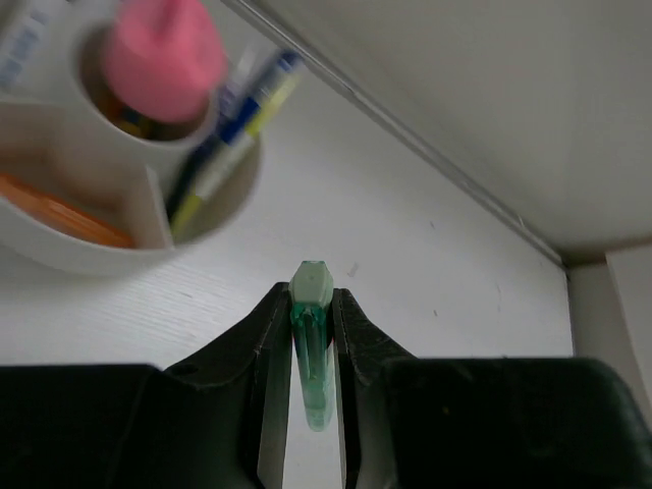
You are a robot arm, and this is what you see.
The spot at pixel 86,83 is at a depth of 166 millimeters.
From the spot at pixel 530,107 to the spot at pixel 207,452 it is 530 millimeters.
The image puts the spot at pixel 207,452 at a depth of 50 millimeters.
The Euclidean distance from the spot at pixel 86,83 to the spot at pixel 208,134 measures 70 millimeters.
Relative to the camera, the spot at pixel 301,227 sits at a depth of 370 millimeters.
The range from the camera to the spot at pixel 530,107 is 471 millimeters.
